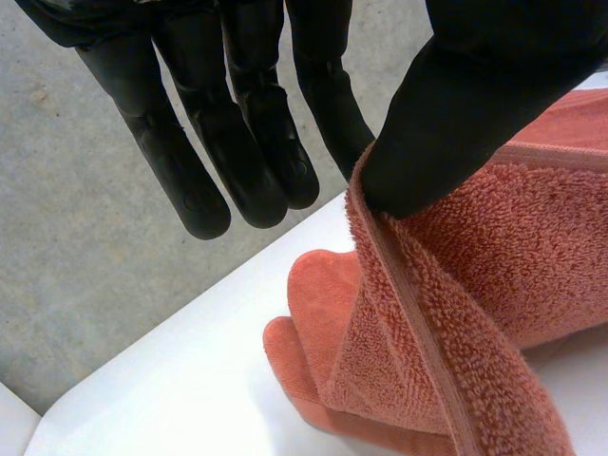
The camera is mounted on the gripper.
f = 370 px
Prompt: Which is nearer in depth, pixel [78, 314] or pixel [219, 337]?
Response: pixel [219, 337]

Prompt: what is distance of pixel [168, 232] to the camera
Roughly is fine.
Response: 66 cm

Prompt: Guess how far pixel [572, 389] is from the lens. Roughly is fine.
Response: 22 cm

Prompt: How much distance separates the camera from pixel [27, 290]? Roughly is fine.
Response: 60 cm

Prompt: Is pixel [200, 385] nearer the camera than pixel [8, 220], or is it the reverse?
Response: pixel [200, 385]

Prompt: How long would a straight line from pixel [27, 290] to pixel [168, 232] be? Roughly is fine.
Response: 24 cm

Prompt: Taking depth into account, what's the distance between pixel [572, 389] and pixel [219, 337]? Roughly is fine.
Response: 39 cm

